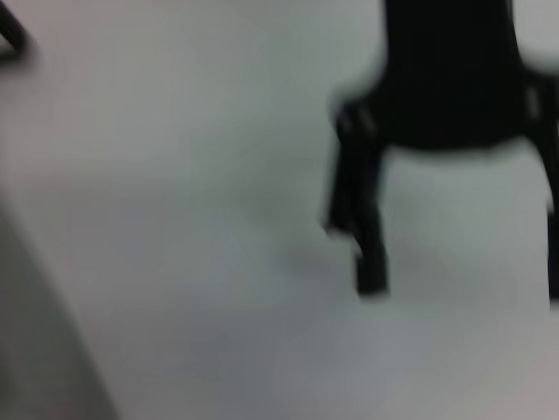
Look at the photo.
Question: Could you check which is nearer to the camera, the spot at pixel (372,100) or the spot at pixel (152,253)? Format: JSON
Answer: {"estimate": "spot at pixel (372,100)"}

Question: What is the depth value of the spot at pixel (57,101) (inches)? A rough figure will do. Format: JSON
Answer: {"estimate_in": 19}

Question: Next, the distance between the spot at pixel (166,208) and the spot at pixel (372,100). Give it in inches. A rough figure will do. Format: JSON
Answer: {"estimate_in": 9}

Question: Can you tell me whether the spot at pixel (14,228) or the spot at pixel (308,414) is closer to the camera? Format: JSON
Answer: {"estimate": "spot at pixel (14,228)"}

